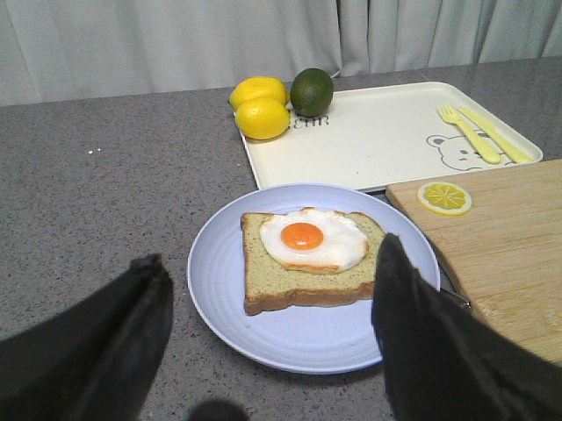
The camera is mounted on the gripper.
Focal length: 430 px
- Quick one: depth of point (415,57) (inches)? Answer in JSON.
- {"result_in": 32.7}
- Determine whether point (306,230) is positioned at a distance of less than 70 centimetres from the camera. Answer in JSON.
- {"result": true}
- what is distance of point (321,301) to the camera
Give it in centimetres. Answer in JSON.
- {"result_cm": 37.4}
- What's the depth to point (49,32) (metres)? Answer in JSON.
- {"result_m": 0.657}
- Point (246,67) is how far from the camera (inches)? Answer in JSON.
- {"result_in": 30.2}
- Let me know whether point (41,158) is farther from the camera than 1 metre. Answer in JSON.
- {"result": false}
